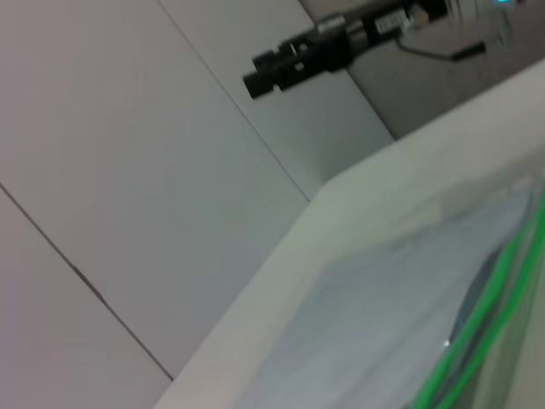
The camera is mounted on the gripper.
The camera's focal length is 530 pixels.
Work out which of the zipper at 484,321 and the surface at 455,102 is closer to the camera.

zipper at 484,321

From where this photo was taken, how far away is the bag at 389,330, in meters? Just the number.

0.371

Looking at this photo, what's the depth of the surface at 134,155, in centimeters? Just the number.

67.7

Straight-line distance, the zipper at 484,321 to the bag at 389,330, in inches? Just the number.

3.0

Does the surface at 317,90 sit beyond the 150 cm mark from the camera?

no

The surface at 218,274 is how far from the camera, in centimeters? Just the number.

68.8

